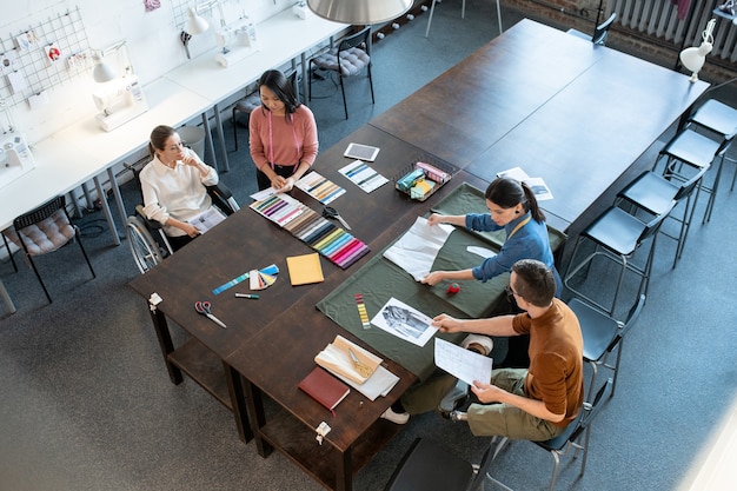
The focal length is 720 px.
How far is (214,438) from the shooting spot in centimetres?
425

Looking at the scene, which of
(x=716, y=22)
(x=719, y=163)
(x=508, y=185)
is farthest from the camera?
(x=716, y=22)

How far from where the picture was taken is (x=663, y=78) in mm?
5613

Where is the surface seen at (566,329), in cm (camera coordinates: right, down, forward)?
(89, 38, 323)

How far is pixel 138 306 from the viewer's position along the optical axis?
5.00 metres

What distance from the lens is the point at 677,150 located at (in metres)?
5.29

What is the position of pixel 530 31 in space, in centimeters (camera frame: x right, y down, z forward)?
(139, -184, 615)

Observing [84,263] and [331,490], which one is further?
[84,263]

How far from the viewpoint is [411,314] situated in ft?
12.4

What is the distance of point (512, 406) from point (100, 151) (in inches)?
135

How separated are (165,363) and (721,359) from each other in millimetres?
3601

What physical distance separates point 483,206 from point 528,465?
1.55 metres

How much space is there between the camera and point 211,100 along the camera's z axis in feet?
18.3

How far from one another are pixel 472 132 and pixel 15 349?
342 centimetres

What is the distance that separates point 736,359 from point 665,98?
78.9 inches

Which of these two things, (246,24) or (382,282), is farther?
(246,24)

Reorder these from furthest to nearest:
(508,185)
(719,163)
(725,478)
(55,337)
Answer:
1. (719,163)
2. (55,337)
3. (508,185)
4. (725,478)

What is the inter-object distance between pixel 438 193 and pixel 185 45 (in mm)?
2710

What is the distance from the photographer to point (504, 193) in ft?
11.7

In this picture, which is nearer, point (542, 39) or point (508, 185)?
point (508, 185)

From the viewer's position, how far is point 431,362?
11.7 feet

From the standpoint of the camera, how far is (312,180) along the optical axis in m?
4.59

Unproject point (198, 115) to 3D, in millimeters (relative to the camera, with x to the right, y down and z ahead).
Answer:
(-1404, -1069, 5906)
